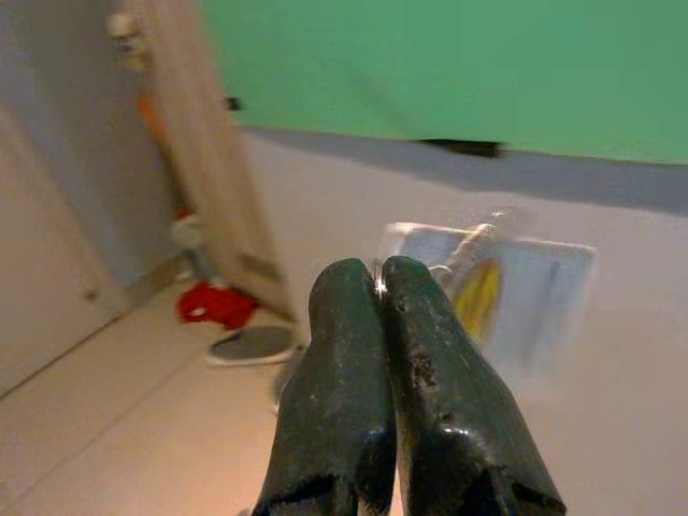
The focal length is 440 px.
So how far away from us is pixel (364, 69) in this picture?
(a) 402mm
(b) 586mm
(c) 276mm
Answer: a
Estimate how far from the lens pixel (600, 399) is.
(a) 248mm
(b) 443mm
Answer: b
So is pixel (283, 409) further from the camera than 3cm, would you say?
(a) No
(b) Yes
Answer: b
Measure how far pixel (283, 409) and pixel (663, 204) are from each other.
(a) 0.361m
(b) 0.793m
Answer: a
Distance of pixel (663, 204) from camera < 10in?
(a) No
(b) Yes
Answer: a
